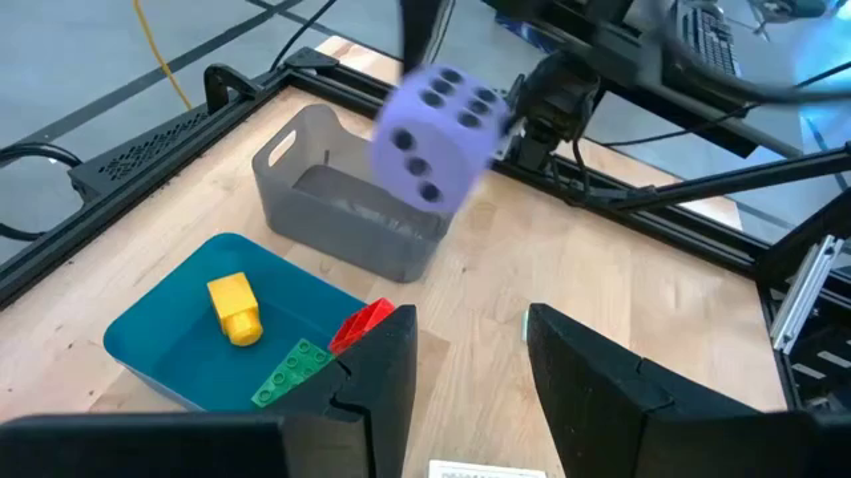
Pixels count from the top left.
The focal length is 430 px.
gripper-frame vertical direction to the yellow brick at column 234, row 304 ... Down
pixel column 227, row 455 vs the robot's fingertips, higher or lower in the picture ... Lower
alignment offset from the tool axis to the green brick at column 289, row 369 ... Left 12.3 cm; down 15.9 cm
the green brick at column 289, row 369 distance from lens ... 34.6 cm
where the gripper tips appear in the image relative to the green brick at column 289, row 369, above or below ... Above
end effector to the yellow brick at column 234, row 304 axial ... 22.0 cm
